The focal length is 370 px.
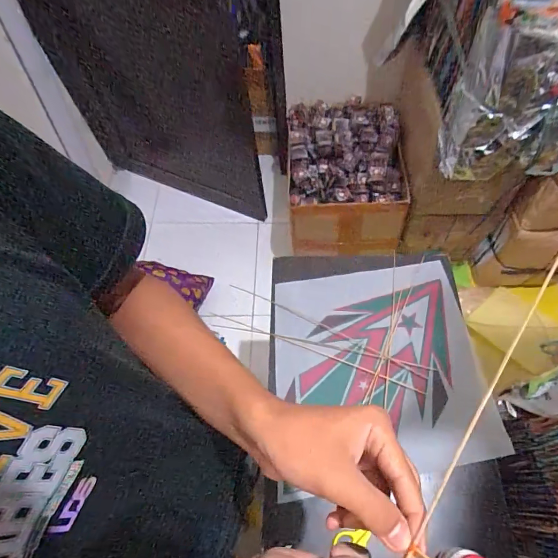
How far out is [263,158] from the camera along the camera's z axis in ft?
6.986

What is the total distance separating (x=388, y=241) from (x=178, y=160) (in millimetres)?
1053

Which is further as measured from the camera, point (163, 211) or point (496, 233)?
point (163, 211)

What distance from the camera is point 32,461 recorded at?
20.1cm

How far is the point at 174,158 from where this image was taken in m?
1.835

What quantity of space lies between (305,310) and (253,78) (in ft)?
4.859

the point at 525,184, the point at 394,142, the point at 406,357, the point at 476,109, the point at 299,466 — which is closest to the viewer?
the point at 299,466

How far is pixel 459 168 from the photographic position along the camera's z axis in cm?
102.4

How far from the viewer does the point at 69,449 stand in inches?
8.55

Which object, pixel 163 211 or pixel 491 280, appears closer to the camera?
pixel 491 280

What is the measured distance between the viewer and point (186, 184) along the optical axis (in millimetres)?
1919

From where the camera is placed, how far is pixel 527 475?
601 millimetres

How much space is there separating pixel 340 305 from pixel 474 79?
0.686 meters

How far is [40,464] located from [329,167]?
52.92 inches

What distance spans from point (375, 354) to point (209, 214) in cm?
139.6

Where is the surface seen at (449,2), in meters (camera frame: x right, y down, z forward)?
(0.482, -0.759, 1.037)

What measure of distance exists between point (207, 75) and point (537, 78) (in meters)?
1.142

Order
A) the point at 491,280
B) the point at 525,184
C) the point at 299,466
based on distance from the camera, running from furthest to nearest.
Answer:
the point at 491,280
the point at 525,184
the point at 299,466

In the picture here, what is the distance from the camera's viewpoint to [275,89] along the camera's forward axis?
1793 millimetres

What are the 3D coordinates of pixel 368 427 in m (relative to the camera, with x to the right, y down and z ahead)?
(0.065, 0.107, 0.245)

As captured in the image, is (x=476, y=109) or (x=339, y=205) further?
(x=339, y=205)

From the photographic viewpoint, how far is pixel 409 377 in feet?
2.109

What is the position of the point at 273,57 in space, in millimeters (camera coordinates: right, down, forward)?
(3, -919, 1673)
